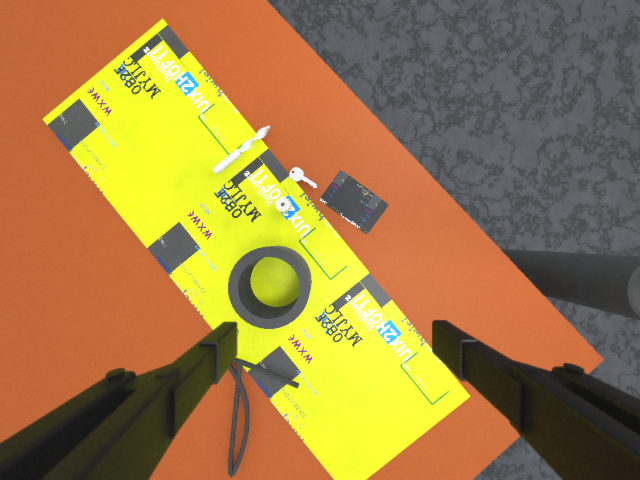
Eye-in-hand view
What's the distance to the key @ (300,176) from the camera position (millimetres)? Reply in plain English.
From the lens, the key @ (300,176) is about 319 millimetres away.
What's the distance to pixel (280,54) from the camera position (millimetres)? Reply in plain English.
From the lens, pixel (280,54) is about 325 millimetres away.
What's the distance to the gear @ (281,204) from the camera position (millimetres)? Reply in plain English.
From the lens, the gear @ (281,204) is about 313 millimetres away.
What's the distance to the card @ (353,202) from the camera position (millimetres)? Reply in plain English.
From the lens, the card @ (353,202) is about 323 millimetres away.
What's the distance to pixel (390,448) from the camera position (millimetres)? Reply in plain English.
From the lens, pixel (390,448) is about 322 millimetres away.
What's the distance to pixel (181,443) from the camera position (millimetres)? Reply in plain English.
From the lens, pixel (181,443) is about 328 millimetres away.
